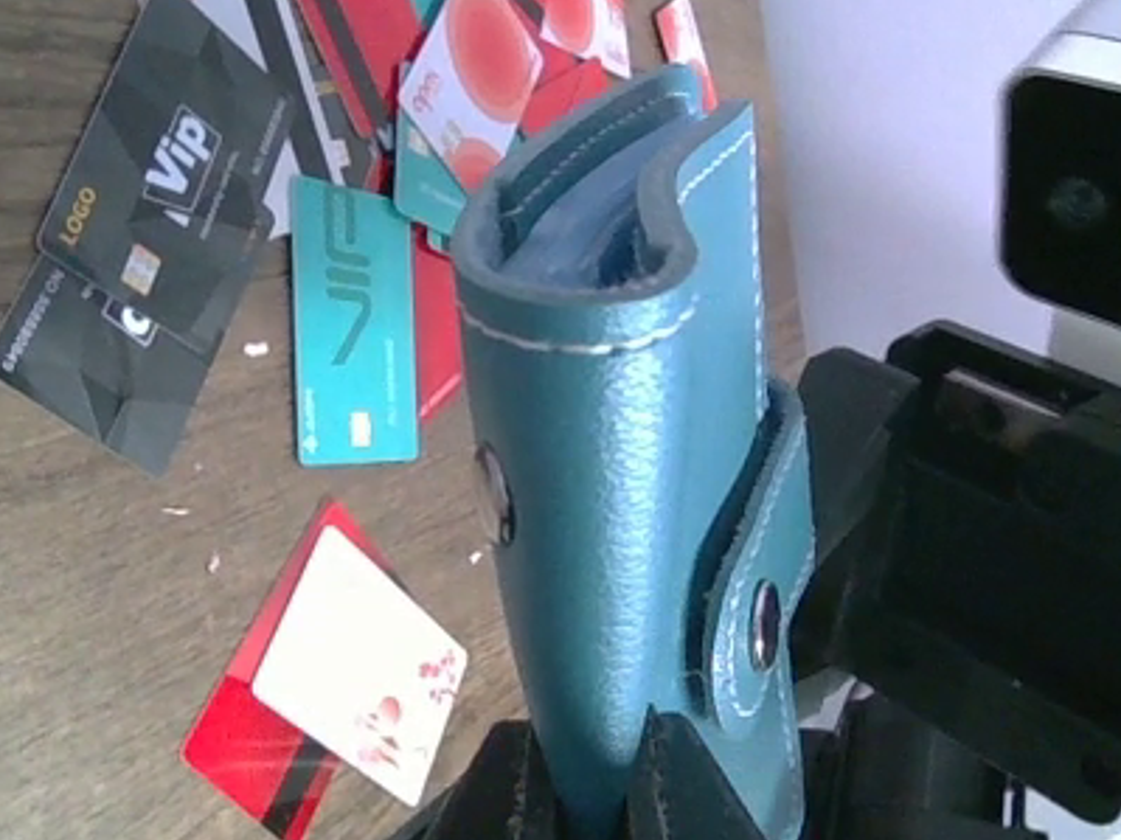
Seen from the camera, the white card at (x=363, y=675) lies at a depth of 34 cm.
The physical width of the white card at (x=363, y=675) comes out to 5 cm.
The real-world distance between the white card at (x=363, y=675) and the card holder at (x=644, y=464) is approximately 28 cm.
